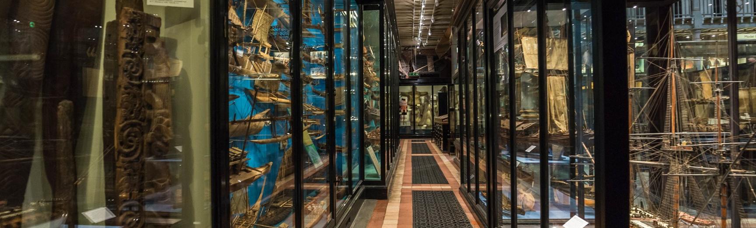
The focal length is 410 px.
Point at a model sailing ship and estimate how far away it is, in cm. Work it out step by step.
Pixel: (554, 128)
Edges: (531, 28), (553, 204)
Apparent span = √((553 - 531)² + (204 - 28)²) = 177 px
Actual span ≈ 150.0 cm
Distance = focal length · actual span / apparent span = 410 · 150.0 / 177 = 347.5 cm
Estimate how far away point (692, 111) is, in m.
3.087
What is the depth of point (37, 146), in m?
2.009
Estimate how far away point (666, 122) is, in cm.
323.7
